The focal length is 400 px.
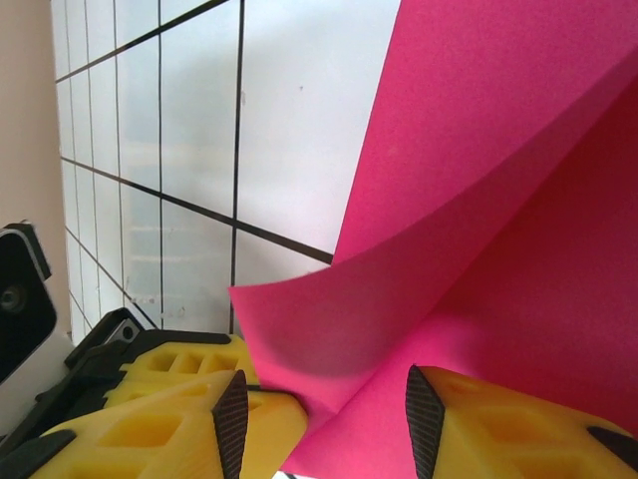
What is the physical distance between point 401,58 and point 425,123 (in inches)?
0.78

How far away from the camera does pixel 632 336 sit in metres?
0.07

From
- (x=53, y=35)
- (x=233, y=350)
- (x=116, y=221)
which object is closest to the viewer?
(x=233, y=350)

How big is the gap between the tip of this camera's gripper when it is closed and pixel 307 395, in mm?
39

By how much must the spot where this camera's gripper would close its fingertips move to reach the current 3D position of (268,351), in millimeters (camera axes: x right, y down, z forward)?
(-18, 0, 31)

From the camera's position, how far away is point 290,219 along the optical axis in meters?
0.15

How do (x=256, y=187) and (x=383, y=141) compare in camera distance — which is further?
(x=256, y=187)

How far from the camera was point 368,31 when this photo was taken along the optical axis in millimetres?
115

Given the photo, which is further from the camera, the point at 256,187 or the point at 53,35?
the point at 53,35

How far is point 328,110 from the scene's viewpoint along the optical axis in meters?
0.13

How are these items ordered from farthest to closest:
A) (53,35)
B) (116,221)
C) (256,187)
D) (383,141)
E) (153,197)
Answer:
(53,35) → (116,221) → (153,197) → (256,187) → (383,141)

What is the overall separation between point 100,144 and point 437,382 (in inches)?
15.57

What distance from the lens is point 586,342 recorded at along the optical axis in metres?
0.08

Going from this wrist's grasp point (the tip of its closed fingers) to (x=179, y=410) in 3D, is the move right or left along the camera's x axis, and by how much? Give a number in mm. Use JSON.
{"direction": "left", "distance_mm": 27}

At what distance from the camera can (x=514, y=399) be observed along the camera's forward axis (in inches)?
2.84

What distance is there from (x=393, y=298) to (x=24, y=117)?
64.3 centimetres

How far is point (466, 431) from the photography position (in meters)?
0.06

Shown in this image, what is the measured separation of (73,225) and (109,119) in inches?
10.09

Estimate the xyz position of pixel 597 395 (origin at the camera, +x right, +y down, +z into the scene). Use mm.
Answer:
(57, 31, 79)

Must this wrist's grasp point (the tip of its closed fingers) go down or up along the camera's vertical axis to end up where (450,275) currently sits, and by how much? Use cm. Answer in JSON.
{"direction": "up", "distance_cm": 2.6}

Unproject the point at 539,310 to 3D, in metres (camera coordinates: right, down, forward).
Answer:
(0.049, 0.015, 0.086)

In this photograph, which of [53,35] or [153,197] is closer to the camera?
[153,197]

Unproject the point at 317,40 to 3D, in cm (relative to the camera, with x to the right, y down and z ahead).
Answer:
(0.0, -6.8, 13.2)

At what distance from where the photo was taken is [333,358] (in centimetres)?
11.8

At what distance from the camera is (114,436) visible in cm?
6.6

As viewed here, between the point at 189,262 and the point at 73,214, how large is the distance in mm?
390

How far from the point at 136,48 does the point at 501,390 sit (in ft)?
1.00
